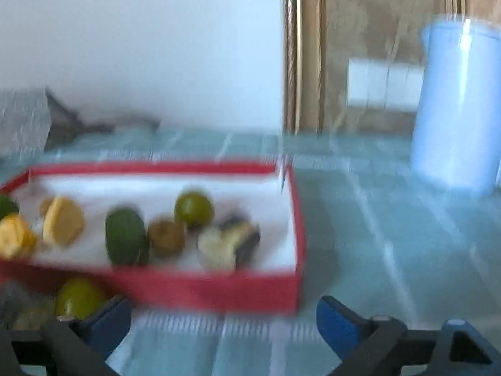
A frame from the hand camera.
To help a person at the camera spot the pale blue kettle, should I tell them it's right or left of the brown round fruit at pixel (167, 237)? Right.
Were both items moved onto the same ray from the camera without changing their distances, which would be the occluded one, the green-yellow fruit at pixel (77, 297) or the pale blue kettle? The pale blue kettle.
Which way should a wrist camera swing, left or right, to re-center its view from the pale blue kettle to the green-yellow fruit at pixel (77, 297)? Left.
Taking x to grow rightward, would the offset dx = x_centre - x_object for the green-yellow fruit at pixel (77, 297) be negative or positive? Positive.
